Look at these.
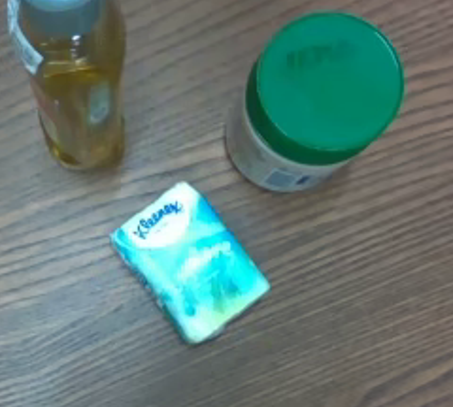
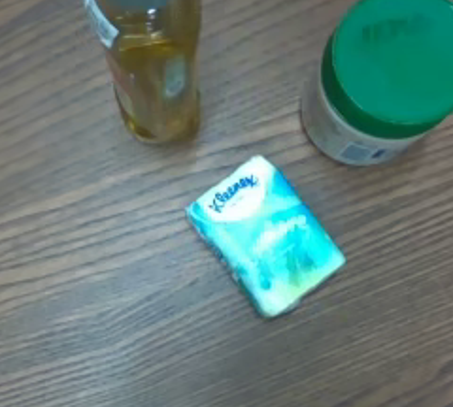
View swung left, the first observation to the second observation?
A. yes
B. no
A
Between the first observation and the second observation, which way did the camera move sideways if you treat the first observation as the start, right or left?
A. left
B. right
A
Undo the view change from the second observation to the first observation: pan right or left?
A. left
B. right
A
